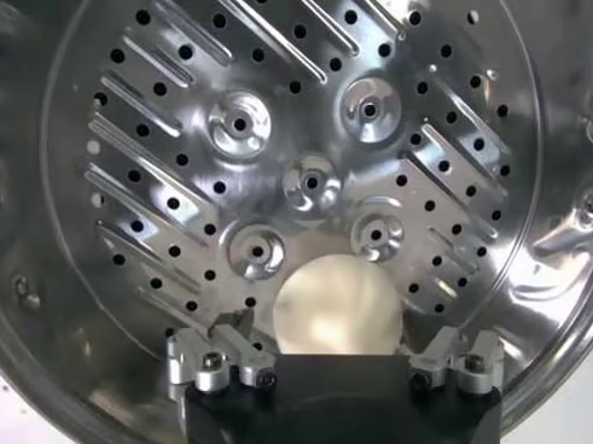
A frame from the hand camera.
Distance of point (195, 89) from the lens?
[1] 81.1 centimeters
[2] 10.6 centimeters
[3] 41.1 centimeters
[4] 20.9 centimeters
4
Tell me how far into the scene point (536, 91) sits, measured from the camera.
[1] 68.8 centimeters
[2] 39.1 centimeters
[3] 22.2 centimeters
[4] 121.3 centimeters
3
Along the viewing direction, how far away is point (417, 407)?
[1] 8.1 centimeters
[2] 13.3 centimeters
[3] 4.9 centimeters
2
Looking at this photo, is point (407, 156) farther from the camera than point (63, 349)?
[1] No
[2] Yes
2
Give the 3D distance separating point (536, 91) and point (195, 89).
[1] 19.2 centimeters
[2] 12.1 centimeters
1
Say the depth of point (384, 47).
[1] 82.9 centimeters
[2] 21.1 centimeters
[3] 164.4 centimeters
[4] 41.8 centimeters
2
